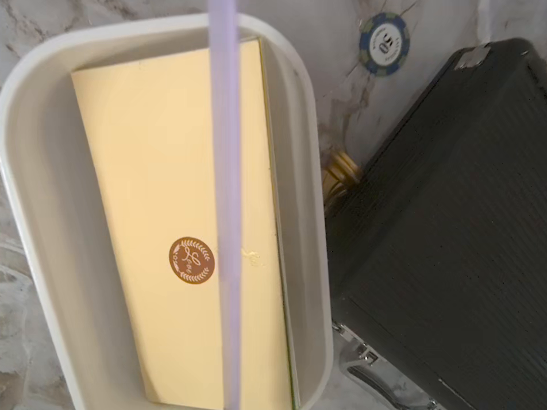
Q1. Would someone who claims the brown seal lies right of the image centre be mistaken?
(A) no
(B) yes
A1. (B) yes

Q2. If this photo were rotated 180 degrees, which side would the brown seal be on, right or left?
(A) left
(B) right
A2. (B) right

